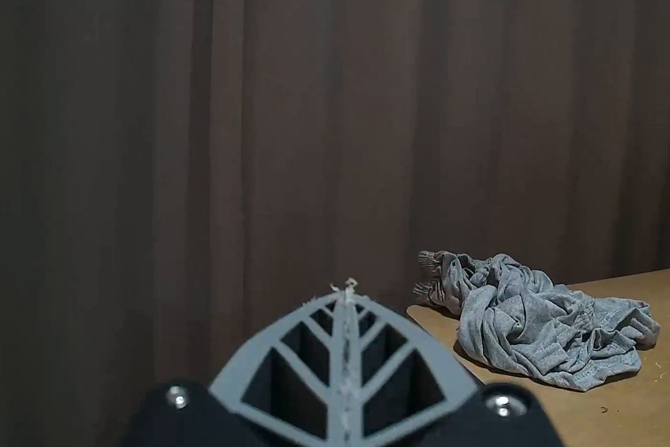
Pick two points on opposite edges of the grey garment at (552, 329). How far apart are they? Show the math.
Physical size: about 22.7 cm
Opposite edges: (418, 283), (640, 359)
Size in pixels = sqrt((640 - 418)^2 + (359 - 283)^2) = 235 px
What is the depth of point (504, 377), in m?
0.380
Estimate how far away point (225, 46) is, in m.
0.894
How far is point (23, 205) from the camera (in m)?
0.835
